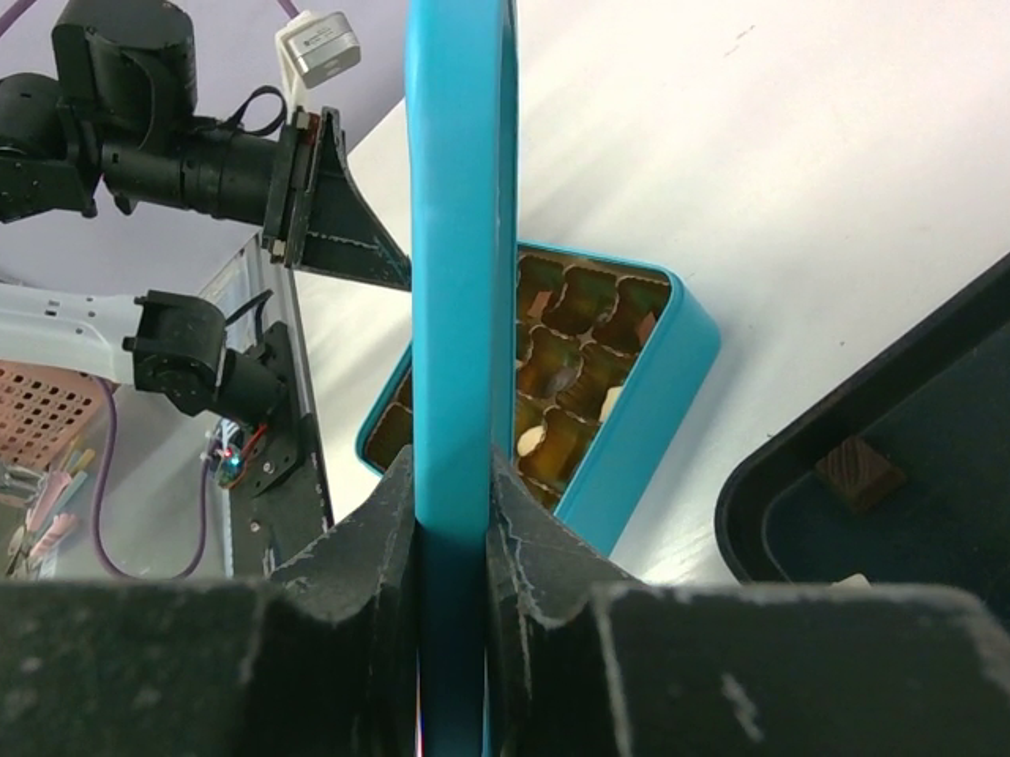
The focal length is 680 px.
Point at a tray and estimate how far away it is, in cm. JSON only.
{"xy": [804, 475], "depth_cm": 32.5}
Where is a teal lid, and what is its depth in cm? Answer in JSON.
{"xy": [460, 237], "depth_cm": 8.5}
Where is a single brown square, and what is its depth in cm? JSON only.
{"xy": [859, 467], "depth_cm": 30.1}
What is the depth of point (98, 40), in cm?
35.2
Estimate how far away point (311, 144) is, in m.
0.41
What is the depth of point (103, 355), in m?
0.55
